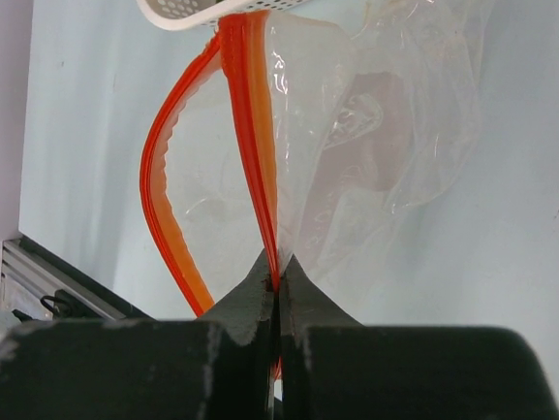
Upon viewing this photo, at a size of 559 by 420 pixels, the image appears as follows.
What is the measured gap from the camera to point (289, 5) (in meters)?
0.364

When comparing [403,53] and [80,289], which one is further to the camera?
[80,289]

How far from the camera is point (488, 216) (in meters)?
0.320

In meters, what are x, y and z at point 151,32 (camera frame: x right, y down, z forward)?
(-0.173, -0.240, 0.507)

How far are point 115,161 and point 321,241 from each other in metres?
0.359

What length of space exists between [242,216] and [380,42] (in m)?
0.242

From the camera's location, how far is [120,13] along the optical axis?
53.6 cm

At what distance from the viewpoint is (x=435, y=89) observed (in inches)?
13.09

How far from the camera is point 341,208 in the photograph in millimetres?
371

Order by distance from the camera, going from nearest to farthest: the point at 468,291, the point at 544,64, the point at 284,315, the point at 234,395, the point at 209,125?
the point at 234,395 < the point at 284,315 < the point at 544,64 < the point at 468,291 < the point at 209,125

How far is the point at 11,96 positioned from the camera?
2.244 ft

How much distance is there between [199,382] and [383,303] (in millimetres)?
367

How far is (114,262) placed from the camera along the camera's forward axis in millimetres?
593

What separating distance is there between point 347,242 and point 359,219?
0.086 ft

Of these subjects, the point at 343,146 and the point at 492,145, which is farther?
the point at 343,146

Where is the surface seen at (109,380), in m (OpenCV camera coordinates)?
(-0.014, 0.014, 0.031)

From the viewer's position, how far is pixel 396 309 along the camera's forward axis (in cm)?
36.7

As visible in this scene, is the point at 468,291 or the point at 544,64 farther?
the point at 468,291

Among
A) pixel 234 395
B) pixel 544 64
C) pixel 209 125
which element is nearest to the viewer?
pixel 234 395

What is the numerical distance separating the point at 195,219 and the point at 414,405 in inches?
18.77

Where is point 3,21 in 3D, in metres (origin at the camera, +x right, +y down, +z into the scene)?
(-0.475, -0.323, 0.643)

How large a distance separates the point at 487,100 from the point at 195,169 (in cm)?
33.8

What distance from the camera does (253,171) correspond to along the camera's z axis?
4.29 inches
